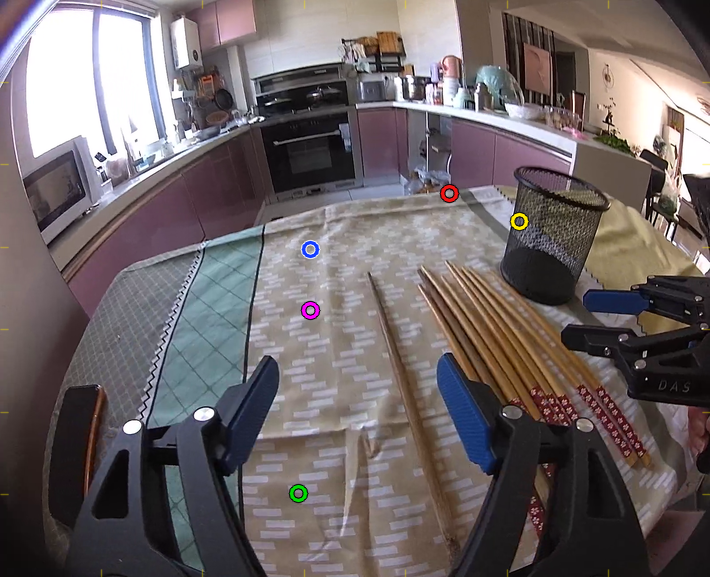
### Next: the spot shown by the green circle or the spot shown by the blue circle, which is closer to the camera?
The spot shown by the green circle.

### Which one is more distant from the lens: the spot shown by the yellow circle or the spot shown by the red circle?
The spot shown by the red circle.

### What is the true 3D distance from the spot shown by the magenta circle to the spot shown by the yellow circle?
19.2 cm.

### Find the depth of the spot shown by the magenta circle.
22.2 cm.

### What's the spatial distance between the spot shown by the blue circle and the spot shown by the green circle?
23.9 cm.

